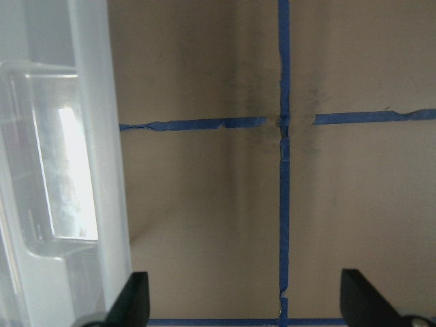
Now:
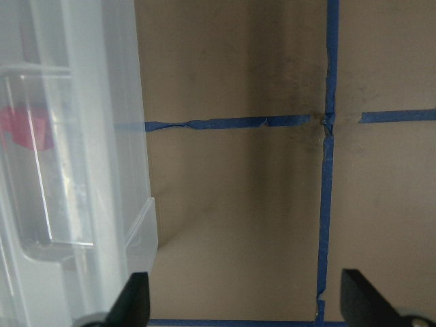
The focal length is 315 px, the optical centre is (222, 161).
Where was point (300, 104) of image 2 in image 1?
[256, 106]
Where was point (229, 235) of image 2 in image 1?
[192, 234]
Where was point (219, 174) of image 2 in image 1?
[180, 175]
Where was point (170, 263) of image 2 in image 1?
[135, 262]
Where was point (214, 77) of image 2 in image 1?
[172, 80]
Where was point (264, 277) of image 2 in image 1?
[228, 276]
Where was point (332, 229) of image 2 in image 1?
[291, 228]
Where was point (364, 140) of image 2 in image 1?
[319, 141]
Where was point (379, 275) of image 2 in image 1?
hidden
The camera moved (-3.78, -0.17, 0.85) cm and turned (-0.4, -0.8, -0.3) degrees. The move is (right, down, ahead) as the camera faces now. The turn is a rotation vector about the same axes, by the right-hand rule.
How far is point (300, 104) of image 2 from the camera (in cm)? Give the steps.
In image 1: (256, 106)
Lens distortion: small
With the camera's turn undone = (256, 106) rotated by (0.4, 0.8, 0.3) degrees = (261, 104)
Disparity in x = 261 - 300 = -39 px
Pixels from centre = 261 - 222 = 39 px
Depth = (focal length × move right - pixels from centre × move ahead) / disparity = (315 × (-3.78) - 39 × 0.85) / (-39) = (-1190.7 - 33.15) / (-39) = -1223.85 / (-39) = 31.4 cm
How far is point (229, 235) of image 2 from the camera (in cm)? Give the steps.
In image 1: (192, 234)
Lens distortion: small
With the camera's turn undone = (192, 234) rotated by (0.4, 0.8, 0.3) degrees = (196, 231)
Disparity in x = 196 - 229 = -33 px
Pixels from centre = 196 - 222 = -26 px
Depth = (focal length × move right - pixels from centre × move ahead) / disparity = (315 × (-3.78) - (-26) × 0.85) / (-33) = (-1190.7 - (-22.1)) / (-33) = -1168.6 / (-33) = 35.4 cm
